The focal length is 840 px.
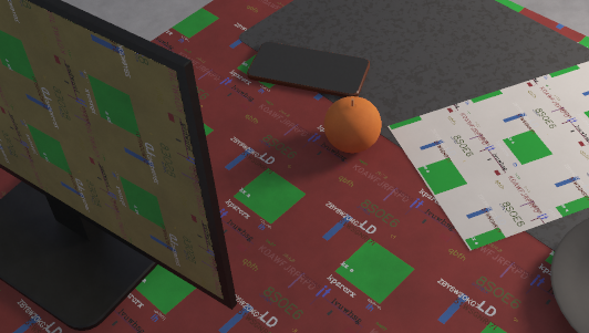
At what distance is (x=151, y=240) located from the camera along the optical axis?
2.659ft

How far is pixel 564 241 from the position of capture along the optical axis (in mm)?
904

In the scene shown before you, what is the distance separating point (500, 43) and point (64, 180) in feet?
2.06

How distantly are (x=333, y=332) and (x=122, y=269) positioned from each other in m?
0.24

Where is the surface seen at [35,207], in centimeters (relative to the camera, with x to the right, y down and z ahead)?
(-30.6, 4.8, 98.9)

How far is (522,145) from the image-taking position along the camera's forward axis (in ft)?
3.37

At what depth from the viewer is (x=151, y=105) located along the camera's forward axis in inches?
24.96

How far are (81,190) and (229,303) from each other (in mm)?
189

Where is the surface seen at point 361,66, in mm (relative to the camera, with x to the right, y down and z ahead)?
(90, -134, 1125)

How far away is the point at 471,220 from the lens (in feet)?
3.13

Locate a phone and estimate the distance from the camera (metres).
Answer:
[309,70], 1.126 metres

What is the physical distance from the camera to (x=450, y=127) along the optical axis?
105.3cm

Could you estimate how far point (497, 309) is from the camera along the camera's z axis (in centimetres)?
87.8

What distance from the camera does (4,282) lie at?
0.93 m

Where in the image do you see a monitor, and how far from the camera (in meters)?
(41, 118), 0.777 meters
